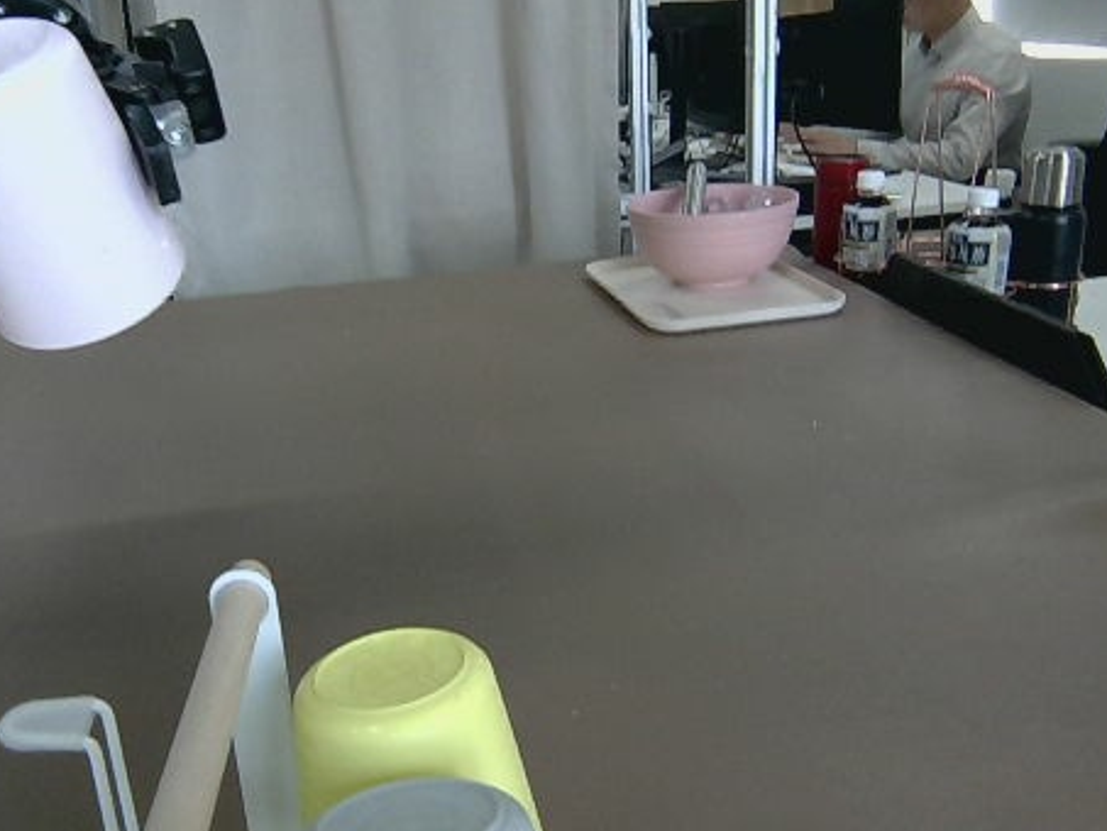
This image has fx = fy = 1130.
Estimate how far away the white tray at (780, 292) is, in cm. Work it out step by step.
Real size ≈ 25.4 cm
Opposite edges: (606, 293), (840, 300)
Size in pixels = √((840 - 606)² + (300 - 293)²) = 234 px
Depth = focal length × real size / size in pixels = 1130 × 25.4 / 234 = 122.7 cm
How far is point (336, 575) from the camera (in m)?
0.718
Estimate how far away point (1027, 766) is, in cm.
50.0
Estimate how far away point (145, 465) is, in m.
0.920
